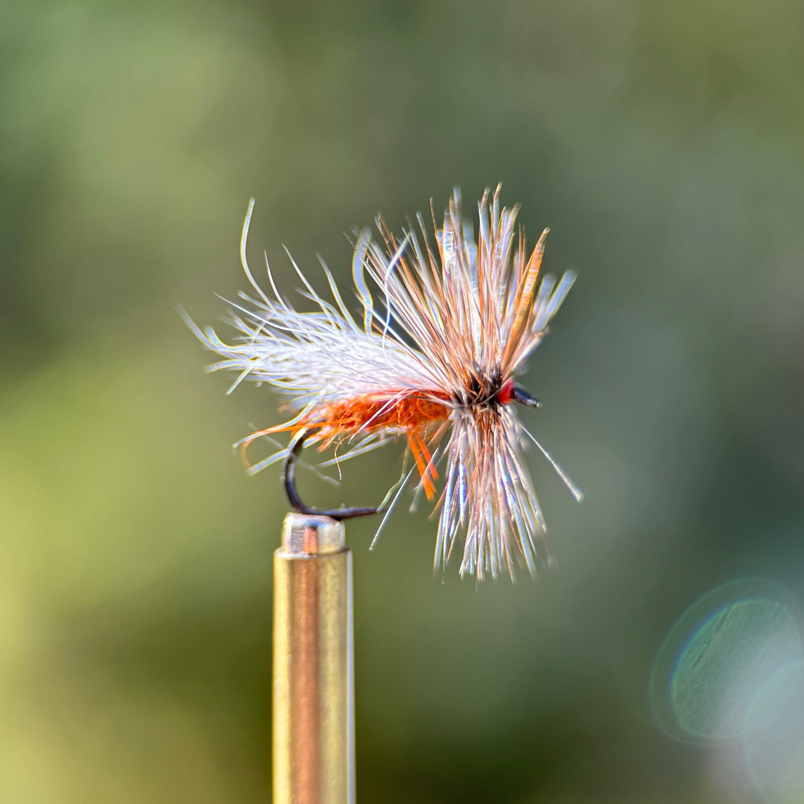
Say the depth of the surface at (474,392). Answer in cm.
The surface at (474,392) sits 5.1 cm from the camera.
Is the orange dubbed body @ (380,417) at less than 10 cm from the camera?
yes
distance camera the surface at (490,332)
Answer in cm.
The surface at (490,332) has a depth from the camera of 5.0 cm.
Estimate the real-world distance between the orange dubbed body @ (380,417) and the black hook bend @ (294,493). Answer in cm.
The vector from the orange dubbed body @ (380,417) to the black hook bend @ (294,493) has a length of 0.6 cm.
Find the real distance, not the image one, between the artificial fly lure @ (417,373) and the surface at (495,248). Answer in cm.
A string stretched from the artificial fly lure @ (417,373) to the surface at (495,248) would measure 0.7 cm.
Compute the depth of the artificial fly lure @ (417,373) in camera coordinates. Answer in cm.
Looking through the camera, the artificial fly lure @ (417,373) is about 5.2 cm away.
